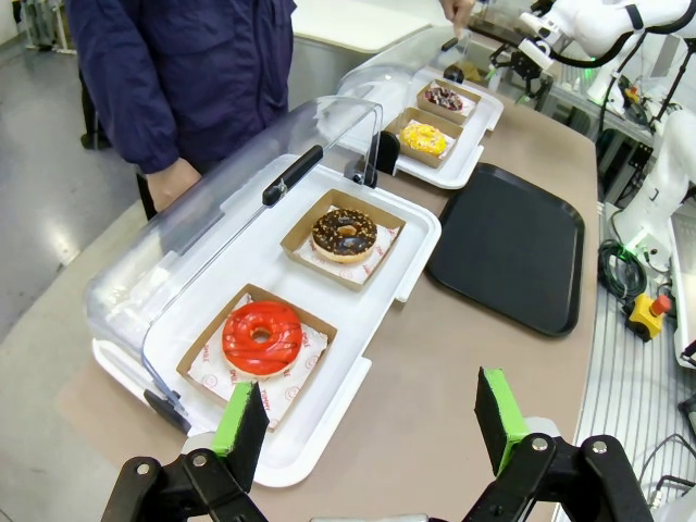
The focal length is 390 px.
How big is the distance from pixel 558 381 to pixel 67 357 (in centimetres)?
151.1

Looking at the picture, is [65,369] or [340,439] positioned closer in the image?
[340,439]

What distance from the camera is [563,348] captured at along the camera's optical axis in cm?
52.4

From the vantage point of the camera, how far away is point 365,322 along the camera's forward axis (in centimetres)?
50.4

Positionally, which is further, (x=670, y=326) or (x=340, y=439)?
(x=670, y=326)

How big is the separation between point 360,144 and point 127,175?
70.46 inches

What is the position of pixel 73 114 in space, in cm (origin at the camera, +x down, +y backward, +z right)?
(-119.9, -212.2, -202.9)

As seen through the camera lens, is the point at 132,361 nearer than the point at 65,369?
Yes

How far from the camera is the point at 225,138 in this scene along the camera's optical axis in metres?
0.607

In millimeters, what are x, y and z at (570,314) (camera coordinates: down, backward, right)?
(53, -558, 340)

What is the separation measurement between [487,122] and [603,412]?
68.6 centimetres

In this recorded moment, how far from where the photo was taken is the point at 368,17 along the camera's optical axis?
129.0 centimetres

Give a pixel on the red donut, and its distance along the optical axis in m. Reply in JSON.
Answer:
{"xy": [261, 338], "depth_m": 0.444}

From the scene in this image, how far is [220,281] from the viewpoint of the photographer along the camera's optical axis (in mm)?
514

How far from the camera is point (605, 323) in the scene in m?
0.722

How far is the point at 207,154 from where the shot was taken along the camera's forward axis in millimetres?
619

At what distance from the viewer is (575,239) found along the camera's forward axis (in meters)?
0.674

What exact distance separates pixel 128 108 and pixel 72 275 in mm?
1335
